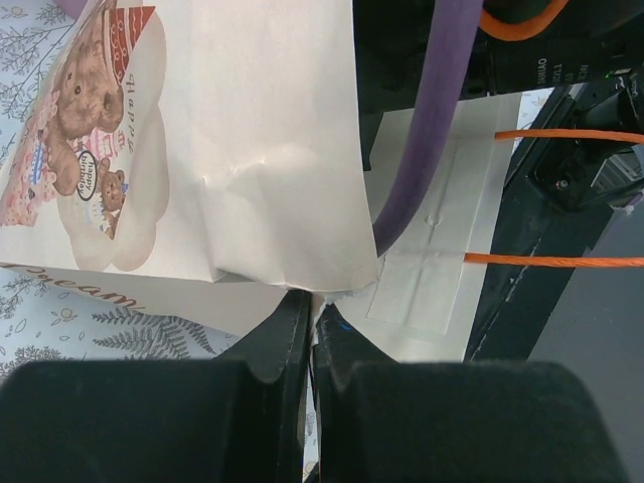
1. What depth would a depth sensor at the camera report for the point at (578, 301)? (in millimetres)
441
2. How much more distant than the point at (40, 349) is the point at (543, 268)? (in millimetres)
132
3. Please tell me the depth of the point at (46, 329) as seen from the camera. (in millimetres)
304
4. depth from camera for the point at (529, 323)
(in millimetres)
418
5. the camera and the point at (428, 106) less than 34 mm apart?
No
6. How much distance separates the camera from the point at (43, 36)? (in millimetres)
334
